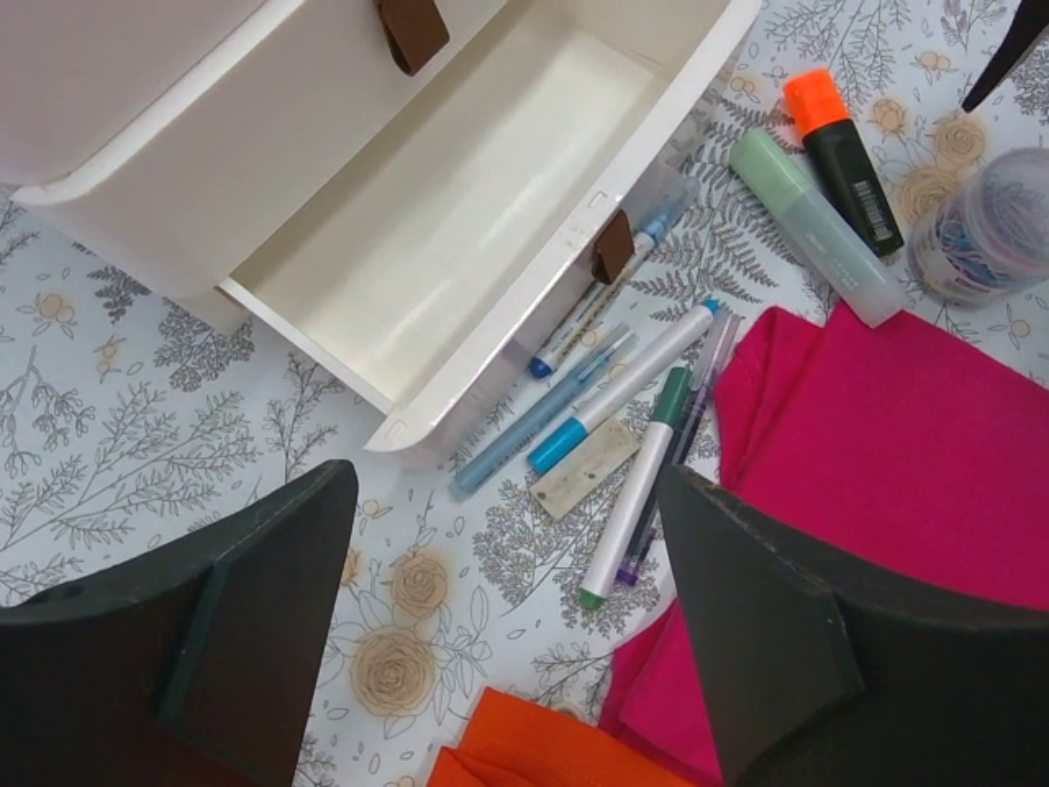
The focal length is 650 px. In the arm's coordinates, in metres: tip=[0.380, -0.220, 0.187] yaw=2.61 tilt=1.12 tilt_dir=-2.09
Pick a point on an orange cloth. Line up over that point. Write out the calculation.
Orange cloth: pixel (518, 745)
Spot straight below the gripper: (516, 521)
Error right in the picture ≈ 0.002 m
Error up in the picture ≈ -0.095 m
Picture right, in the arm's axes = (cos(yaw), sin(yaw)) = (cos(2.61), sin(2.61)) = (-0.862, 0.507)
Picture up, in the arm's axes = (-sin(yaw), cos(yaw)) = (-0.507, -0.862)
Move = error right × picture right + error up × picture up = 0.002 × (-0.862, 0.507) + (-0.095) × (-0.507, -0.862) = (0.046, 0.083) m
Goal = tip + move = (0.380, -0.220) + (0.046, 0.083) = (0.426, -0.137) m
Distance to move = √(0.046² + 0.083²) = 0.095 m
Lined up already (within 0.02 m)? 0.095 ≥ 0.02, so no
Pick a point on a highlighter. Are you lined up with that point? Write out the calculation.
Highlighter: pixel (828, 131)
Spot straight below the gripper: (516, 521)
Error right in the picture ≈ 0.163 m
Error up in the picture ≈ 0.199 m
Picture right, in the arm's axes = (cos(yaw), sin(yaw)) = (cos(2.61), sin(2.61)) = (-0.862, 0.507)
Picture up, in the arm's axes = (-sin(yaw), cos(yaw)) = (-0.507, -0.862)
Move = error right × picture right + error up × picture up = 0.163 × (-0.862, 0.507) + 0.199 × (-0.507, -0.862) = (-0.241, -0.089) m
Goal = tip + move = (0.380, -0.220) + (-0.241, -0.089) = (0.139, -0.309) m
Distance to move = √((-0.241)² + (-0.089)²) = 0.257 m
Lined up (within 0.02 m)? 0.257 ≥ 0.02, so no
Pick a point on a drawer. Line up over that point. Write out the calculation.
Drawer: pixel (231, 151)
Spot straight below the gripper: (516, 521)
Error right in the picture ≈ -0.094 m
Error up in the picture ≈ 0.113 m
Picture right, in the arm's axes = (cos(yaw), sin(yaw)) = (cos(2.61), sin(2.61)) = (-0.862, 0.507)
Picture up, in the arm's axes = (-sin(yaw), cos(yaw)) = (-0.507, -0.862)
Move = error right × picture right + error up × picture up = -0.094 × (-0.862, 0.507) + 0.113 × (-0.507, -0.862) = (0.024, -0.145) m
Goal = tip + move = (0.380, -0.220) + (0.024, -0.145) = (0.404, -0.365) m
Distance to move = √(0.024² + (-0.145)²) = 0.147 m
Lined up already (within 0.02 m)? 0.147 ≥ 0.02, so no
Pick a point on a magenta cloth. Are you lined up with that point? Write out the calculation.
Magenta cloth: pixel (887, 441)
Spot straight below the gripper: (516, 521)
Error right in the picture ≈ 0.173 m
Error up in the picture ≈ 0.036 m
Picture right, in the arm's axes = (cos(yaw), sin(yaw)) = (cos(2.61), sin(2.61)) = (-0.862, 0.507)
Picture up, in the arm's axes = (-sin(yaw), cos(yaw)) = (-0.507, -0.862)
Move = error right × picture right + error up × picture up = 0.173 × (-0.862, 0.507) + 0.036 × (-0.507, -0.862) = (-0.167, 0.057) m
Goal = tip + move = (0.380, -0.220) + (-0.167, 0.057) = (0.213, -0.163) m
Distance to move = √((-0.167)² + 0.057²) = 0.176 m
Lined up (within 0.02 m)? 0.176 ≥ 0.02, so no
